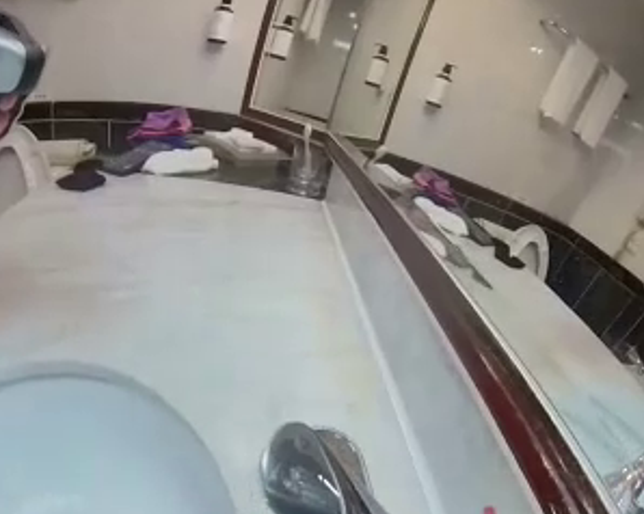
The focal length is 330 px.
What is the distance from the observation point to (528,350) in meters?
0.462

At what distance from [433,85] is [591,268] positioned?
113.3 centimetres

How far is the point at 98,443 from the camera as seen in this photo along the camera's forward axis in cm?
19.9

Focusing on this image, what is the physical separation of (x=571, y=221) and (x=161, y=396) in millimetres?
1909

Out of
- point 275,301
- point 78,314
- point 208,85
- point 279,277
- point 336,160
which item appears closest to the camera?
point 78,314

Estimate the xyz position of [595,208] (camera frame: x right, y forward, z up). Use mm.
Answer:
(1326, 1348, 332)

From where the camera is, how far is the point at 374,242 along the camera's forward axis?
0.436 metres

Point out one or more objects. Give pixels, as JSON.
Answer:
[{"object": "chrome lever handle", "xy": [325, 497]}]

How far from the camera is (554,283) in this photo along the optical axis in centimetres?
149.6

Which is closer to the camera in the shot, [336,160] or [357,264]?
[357,264]

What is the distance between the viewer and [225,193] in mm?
718

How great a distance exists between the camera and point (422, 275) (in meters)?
0.299

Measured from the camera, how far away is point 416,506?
0.193 meters

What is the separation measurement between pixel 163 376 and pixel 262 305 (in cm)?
14.9

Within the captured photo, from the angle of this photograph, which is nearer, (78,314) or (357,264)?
(78,314)

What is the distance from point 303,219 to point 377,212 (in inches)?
10.09

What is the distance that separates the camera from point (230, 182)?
783 mm

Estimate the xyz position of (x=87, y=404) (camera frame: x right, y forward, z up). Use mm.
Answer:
(-197, 226, -106)
